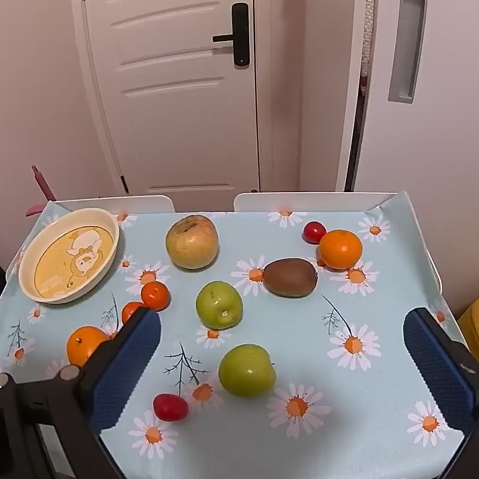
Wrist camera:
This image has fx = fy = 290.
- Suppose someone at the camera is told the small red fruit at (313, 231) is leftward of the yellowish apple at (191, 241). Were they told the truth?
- no
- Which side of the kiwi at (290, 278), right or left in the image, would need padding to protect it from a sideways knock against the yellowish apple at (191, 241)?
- left
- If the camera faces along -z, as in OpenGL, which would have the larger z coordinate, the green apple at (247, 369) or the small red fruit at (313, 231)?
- the green apple
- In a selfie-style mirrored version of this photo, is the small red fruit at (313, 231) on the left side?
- yes
